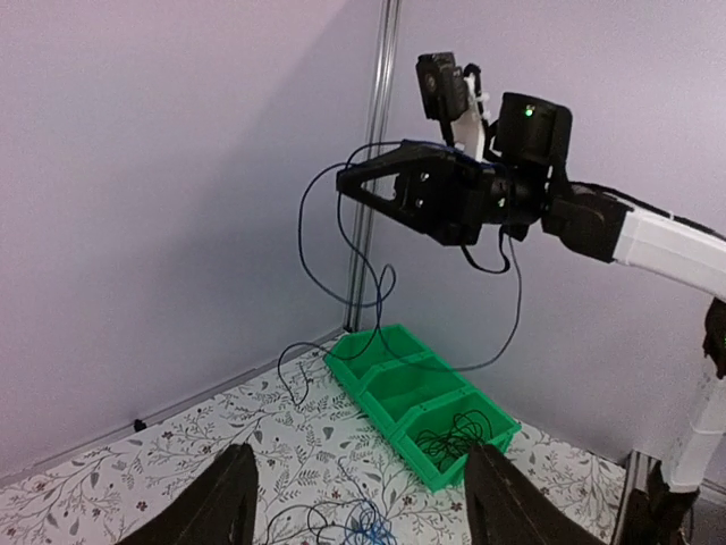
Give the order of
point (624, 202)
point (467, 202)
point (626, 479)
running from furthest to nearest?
point (626, 479), point (624, 202), point (467, 202)

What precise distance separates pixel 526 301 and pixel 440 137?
36.4cm

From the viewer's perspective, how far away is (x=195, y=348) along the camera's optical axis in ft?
2.096

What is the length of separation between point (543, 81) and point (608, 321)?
44.8 cm

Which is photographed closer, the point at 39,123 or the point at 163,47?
the point at 39,123

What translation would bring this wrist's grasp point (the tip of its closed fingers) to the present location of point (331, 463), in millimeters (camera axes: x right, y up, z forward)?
(-45, -255, 460)

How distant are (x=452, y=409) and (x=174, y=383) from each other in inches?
19.39

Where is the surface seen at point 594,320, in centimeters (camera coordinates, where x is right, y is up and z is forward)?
(43.2, -9.7, 61.8)

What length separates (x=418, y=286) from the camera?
2.792 ft

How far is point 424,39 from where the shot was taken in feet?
2.282

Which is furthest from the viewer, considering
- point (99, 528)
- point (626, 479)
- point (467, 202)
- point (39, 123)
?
point (626, 479)

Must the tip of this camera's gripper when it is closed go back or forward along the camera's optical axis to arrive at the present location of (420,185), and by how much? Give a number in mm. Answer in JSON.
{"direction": "forward", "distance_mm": 192}

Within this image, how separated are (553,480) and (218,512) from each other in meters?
0.665

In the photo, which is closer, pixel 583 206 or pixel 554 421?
pixel 583 206

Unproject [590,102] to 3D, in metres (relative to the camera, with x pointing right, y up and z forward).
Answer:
(0.393, 0.281, 0.539)

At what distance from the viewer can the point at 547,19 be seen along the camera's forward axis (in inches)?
21.24

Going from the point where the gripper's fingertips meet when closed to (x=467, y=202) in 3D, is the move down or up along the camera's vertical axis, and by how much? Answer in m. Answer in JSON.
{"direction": "up", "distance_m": 0.100}

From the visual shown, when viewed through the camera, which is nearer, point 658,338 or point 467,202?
point 467,202

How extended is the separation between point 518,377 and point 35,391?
872 millimetres

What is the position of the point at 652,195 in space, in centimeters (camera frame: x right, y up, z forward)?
(48.7, 11.9, 50.9)

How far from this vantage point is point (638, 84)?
18.82 inches

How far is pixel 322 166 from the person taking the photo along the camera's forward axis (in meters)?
0.741

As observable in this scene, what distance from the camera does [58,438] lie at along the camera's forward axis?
1.478ft

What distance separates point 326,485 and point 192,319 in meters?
0.348

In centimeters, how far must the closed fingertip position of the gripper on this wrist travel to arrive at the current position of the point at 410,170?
22.2

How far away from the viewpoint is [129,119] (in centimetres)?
42.5

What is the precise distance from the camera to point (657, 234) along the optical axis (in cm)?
28.4
